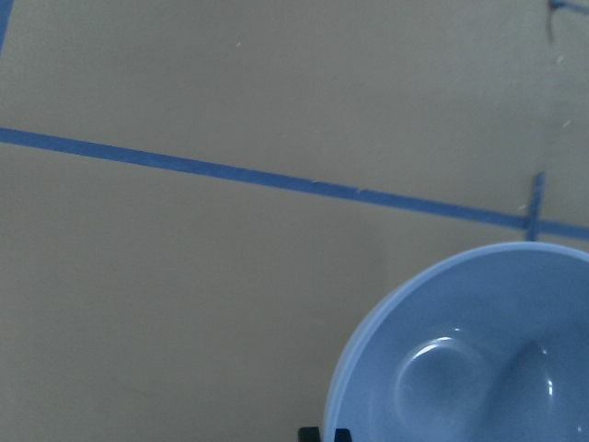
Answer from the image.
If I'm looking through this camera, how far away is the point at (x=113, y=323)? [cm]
28
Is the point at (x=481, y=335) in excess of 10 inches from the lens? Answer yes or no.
no
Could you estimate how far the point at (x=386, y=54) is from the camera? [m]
0.32
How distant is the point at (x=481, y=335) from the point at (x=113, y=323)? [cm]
22
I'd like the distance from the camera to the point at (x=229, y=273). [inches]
11
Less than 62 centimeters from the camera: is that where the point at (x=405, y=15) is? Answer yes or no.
yes
